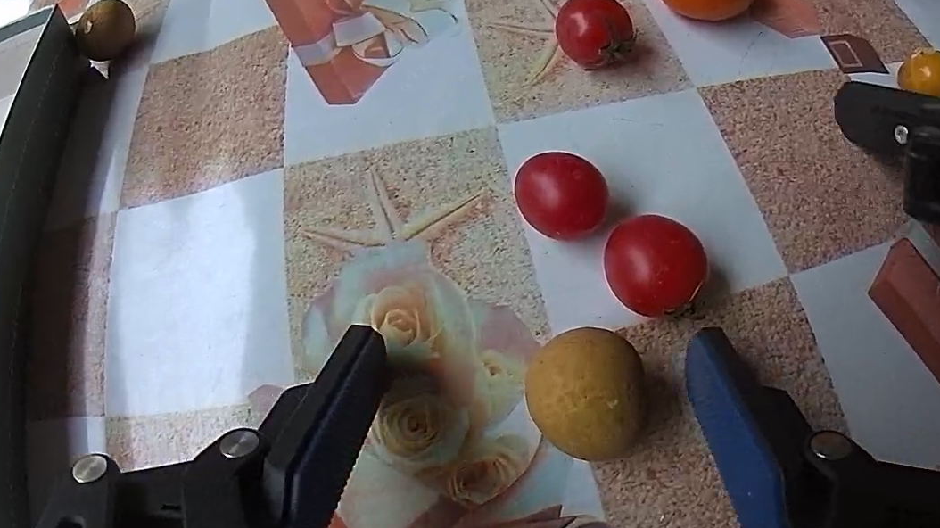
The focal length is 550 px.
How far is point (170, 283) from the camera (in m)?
0.13
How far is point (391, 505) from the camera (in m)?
0.10
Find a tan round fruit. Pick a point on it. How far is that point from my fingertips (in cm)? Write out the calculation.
Where the fingertips would meet: pixel (534, 336), depth ≈ 13.1 cm
Tan round fruit: pixel (586, 398), depth ≈ 9.8 cm
Ahead = object depth − fingertip depth = 9.8 − 13.1 = -3.3 cm
Right of the fingertips ≈ 1.0 cm
Down from the fingertips ≈ 0.4 cm
Distance = √(ahead² + right² + down²) = √((-3.3)² + 1.0² + 0.4²) = 3.5 cm
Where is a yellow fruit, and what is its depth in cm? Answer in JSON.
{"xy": [928, 71], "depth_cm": 15.3}
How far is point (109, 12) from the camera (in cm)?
16.0
